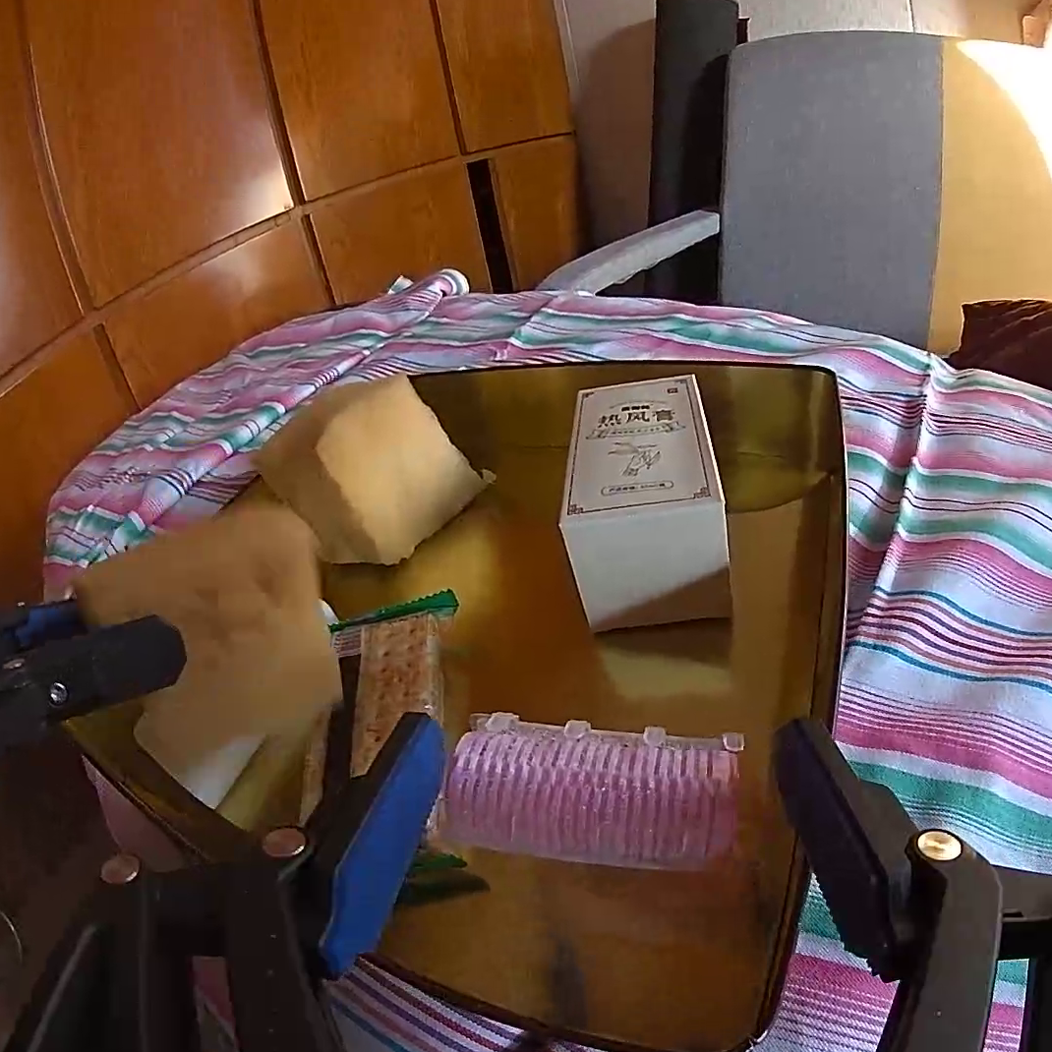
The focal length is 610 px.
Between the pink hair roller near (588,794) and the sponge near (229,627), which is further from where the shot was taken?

the sponge

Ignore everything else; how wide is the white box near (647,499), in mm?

48 mm

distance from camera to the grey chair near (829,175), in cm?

72.5 cm

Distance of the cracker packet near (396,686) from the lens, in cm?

18.0 cm

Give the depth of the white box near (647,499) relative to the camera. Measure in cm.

17.6 cm

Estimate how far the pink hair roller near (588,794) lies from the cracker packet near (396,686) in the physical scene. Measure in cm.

9.3 cm

